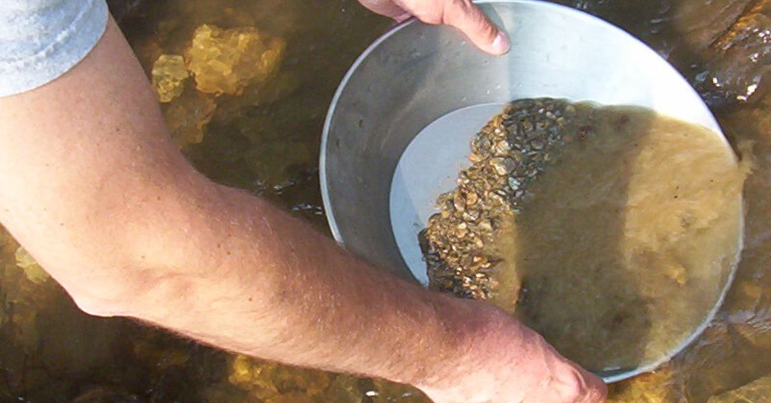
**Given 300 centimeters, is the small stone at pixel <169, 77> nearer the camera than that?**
Yes

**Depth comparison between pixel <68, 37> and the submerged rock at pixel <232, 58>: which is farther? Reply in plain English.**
Comparing how far pixel <68, 37> and the submerged rock at pixel <232, 58> are from the camera, the farther is the submerged rock at pixel <232, 58>.

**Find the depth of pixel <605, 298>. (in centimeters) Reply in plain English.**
The distance from the camera to pixel <605, 298> is 106.0 centimeters.

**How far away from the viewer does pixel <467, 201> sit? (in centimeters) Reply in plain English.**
The camera is separated from pixel <467, 201> by 113.1 centimeters.

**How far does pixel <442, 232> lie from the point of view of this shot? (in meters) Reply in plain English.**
Relative to the camera, pixel <442, 232> sits at a depth of 1.127 meters.

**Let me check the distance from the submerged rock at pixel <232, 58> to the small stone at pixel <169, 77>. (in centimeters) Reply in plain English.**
The small stone at pixel <169, 77> lies at a distance from the submerged rock at pixel <232, 58> of about 6.8 centimeters.

